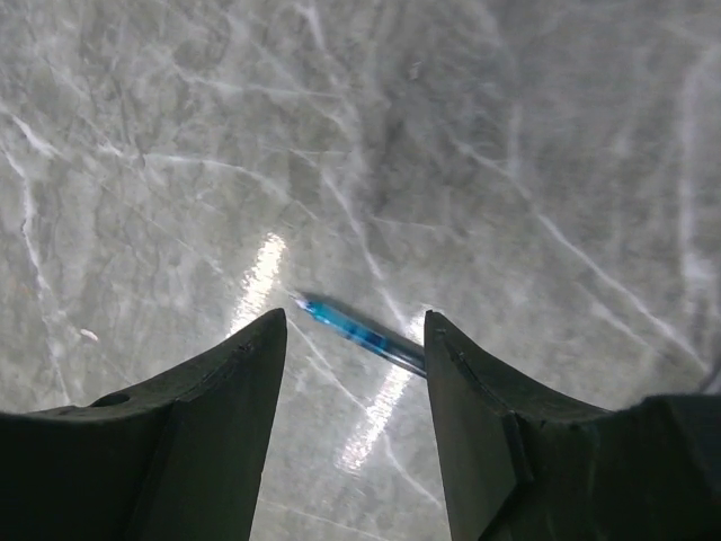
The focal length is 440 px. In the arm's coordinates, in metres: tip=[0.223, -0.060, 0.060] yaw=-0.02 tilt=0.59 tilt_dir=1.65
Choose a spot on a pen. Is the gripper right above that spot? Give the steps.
Pen: at (403, 355)
Where the gripper would land: (366, 275)
Offset right in the picture ≈ 0.018 m
Offset up in the picture ≈ -0.039 m
Picture right, in the arm's axes = (cos(yaw), sin(yaw)) = (cos(-0.02), sin(-0.02)) = (1.000, -0.020)
Picture up, in the arm's axes = (-sin(yaw), cos(yaw)) = (0.020, 1.000)
Move = offset right × picture right + offset up × picture up = 0.018 × (1.000, -0.020) + (-0.039) × (0.020, 1.000) = (0.017, -0.039) m
Target = tip + move = (0.223, -0.060) + (0.017, -0.039) = (0.240, -0.099) m
Length of the move = √(0.017² + (-0.039)²) = 0.043 m
Lined up (within 0.02 m)? 0.043 ≥ 0.02, so no
